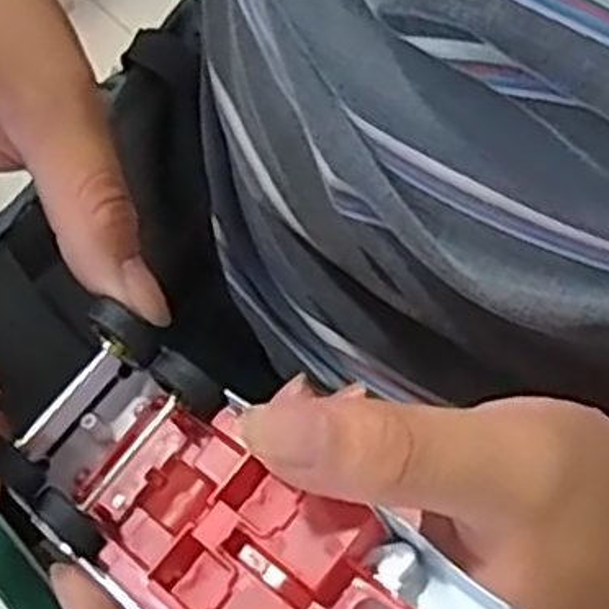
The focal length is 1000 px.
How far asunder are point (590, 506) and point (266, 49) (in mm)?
177

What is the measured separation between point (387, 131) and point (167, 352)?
3.93 inches

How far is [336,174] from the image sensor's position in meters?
0.302

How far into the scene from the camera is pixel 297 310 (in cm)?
38.8

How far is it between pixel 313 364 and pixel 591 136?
0.157 m

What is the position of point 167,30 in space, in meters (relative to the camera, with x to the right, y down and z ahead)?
(-0.070, -0.139, 0.501)

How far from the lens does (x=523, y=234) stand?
0.294m

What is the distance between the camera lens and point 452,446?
210 millimetres

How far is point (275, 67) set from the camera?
31.7 cm

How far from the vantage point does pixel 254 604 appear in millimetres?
211

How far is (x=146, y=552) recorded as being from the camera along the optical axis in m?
0.228

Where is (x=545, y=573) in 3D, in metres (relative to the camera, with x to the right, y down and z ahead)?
(0.051, 0.058, 0.222)

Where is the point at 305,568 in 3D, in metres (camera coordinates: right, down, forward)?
(0.000, 0.056, 0.213)

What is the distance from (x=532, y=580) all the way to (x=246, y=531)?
6.2cm

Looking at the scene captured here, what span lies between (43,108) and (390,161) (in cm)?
11.1

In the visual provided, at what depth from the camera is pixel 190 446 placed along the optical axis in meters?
0.250

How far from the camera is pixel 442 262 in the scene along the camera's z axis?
297 mm

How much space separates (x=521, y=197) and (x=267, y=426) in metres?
0.121
